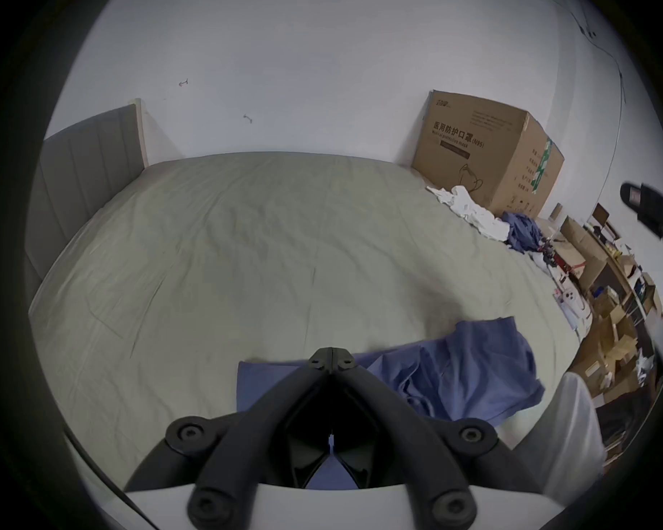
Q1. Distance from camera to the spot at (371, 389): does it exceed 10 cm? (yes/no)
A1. no

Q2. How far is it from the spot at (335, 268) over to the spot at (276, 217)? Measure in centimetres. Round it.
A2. Around 19 cm.

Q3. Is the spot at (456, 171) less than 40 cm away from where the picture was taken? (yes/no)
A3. no

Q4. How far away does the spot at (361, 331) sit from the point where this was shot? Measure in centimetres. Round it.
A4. Approximately 27 cm.

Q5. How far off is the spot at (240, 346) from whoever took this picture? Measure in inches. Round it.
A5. About 9 in from the camera.

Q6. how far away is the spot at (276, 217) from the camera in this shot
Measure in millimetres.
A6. Approximately 442 mm.

